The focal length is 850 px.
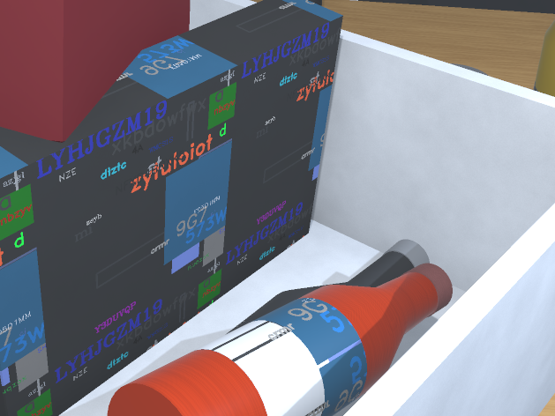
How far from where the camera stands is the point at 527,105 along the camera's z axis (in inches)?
21.23

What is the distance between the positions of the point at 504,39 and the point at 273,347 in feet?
2.54

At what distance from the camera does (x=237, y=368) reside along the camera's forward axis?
1.210 feet

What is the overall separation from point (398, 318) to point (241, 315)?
0.588 feet

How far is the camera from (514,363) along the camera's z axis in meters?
0.44

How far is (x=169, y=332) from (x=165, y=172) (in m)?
0.14

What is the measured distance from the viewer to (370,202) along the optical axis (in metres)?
0.66

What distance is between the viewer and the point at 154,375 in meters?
0.36

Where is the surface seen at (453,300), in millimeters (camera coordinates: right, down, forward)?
(131, 68, 631)

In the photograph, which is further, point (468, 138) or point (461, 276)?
point (461, 276)

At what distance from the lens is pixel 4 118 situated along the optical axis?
1.418 feet

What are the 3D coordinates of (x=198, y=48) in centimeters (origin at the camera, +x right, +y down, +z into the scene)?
(-4.9, -9.8, 52.2)

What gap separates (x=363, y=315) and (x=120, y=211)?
0.501 ft

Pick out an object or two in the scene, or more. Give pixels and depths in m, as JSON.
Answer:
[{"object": "bottle", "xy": [291, 356], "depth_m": 0.388}, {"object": "box", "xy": [127, 205], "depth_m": 0.487}]

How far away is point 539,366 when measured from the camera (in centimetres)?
49.0

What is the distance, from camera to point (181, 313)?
59.3cm
